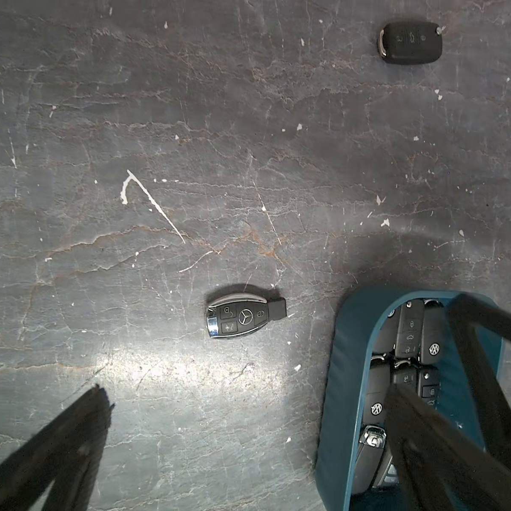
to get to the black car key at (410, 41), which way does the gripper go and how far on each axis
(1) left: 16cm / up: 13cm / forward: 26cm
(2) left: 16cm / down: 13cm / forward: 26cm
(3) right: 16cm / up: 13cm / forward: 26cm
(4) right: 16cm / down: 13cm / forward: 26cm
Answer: 3
